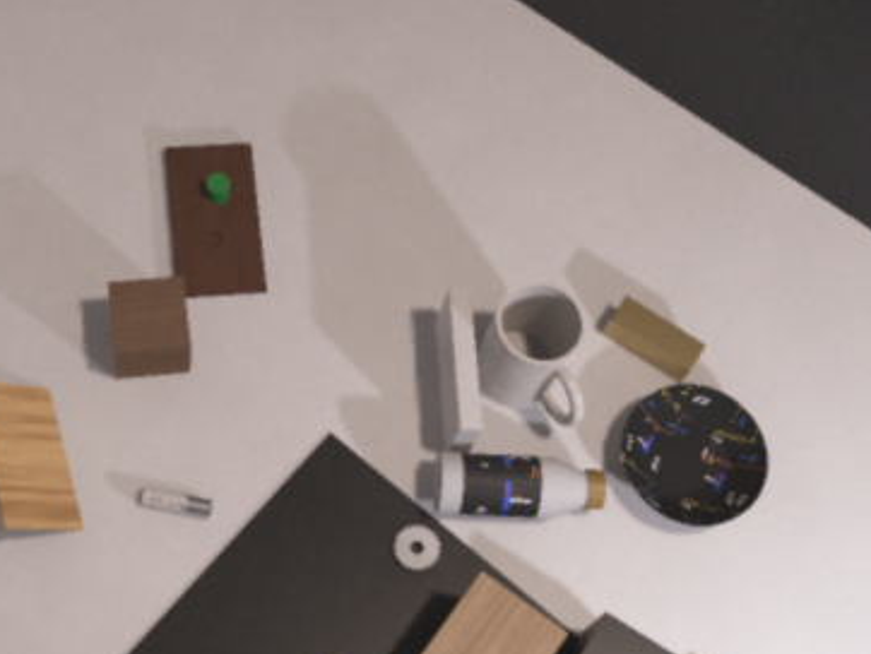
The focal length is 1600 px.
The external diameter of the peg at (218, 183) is 2 cm.
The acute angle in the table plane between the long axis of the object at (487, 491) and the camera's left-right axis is 0 deg.
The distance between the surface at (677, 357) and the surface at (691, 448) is 7 cm.
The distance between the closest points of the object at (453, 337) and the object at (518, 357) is 1 cm.
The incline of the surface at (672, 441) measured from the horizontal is 0 deg.
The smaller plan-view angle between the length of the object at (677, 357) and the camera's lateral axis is 32 deg.
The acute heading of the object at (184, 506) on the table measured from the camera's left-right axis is 10 deg.
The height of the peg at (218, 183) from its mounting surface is 2 cm.
